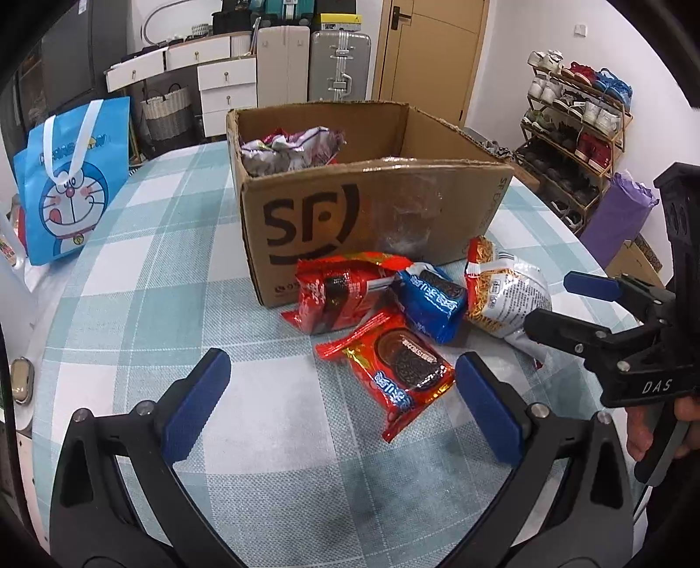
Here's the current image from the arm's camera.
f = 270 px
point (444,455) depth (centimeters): 14.6
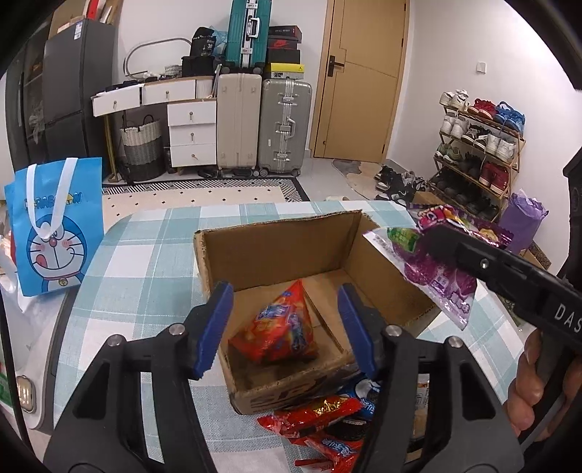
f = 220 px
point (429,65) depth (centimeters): 154.7
